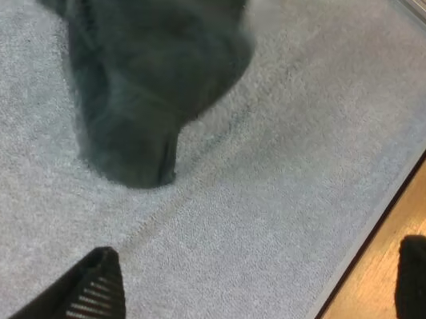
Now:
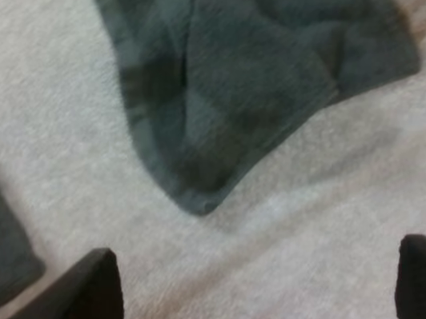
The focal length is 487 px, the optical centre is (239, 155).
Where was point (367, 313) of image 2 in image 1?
out of view
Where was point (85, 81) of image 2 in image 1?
out of view
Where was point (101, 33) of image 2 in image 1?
out of view
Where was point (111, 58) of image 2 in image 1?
out of view
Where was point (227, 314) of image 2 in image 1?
out of view
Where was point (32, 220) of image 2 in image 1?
out of view
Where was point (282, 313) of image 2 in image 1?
out of view
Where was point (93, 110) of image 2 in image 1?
out of view
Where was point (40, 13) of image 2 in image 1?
out of view
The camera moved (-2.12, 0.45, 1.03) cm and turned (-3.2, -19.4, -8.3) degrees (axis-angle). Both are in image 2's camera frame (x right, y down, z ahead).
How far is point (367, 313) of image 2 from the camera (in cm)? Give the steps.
Match in image 1: out of view, so can't triangulate
Depth ≈ 31.8 cm
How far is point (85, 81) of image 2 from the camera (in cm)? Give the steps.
Match in image 1: out of view, so can't triangulate
Depth ≈ 35.6 cm
